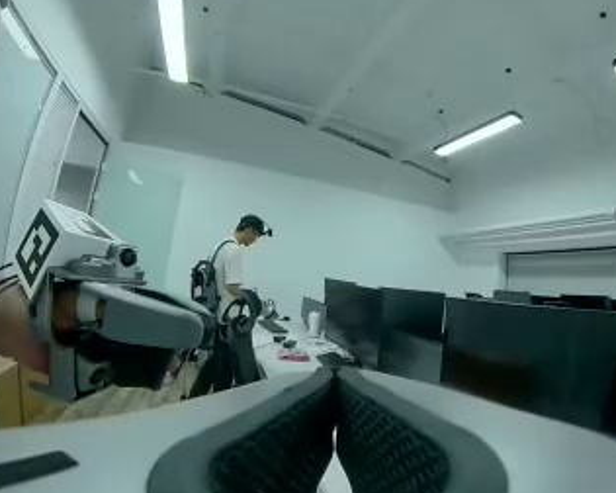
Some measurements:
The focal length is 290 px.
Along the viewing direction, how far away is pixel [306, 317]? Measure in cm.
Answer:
Around 284.2 cm.
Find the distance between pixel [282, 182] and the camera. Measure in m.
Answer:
Roughly 3.960 m.
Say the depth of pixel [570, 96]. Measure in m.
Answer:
The depth is 2.303 m.
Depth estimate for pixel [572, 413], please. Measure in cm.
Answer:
That's 44.6 cm.
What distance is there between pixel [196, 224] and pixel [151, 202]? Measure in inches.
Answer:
I'd say 23.8 in.
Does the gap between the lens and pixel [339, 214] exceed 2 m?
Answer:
yes
